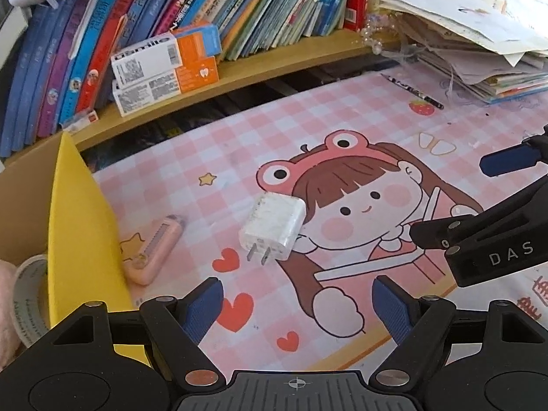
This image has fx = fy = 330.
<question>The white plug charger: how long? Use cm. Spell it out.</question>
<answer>Six centimetres</answer>
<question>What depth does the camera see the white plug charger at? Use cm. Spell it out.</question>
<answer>Twenty-seven centimetres</answer>
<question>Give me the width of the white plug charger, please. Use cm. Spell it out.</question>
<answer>Four centimetres</answer>
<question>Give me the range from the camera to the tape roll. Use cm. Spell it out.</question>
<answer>Nineteen centimetres</answer>
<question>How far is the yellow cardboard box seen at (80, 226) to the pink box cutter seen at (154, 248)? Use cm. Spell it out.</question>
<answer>Eight centimetres</answer>
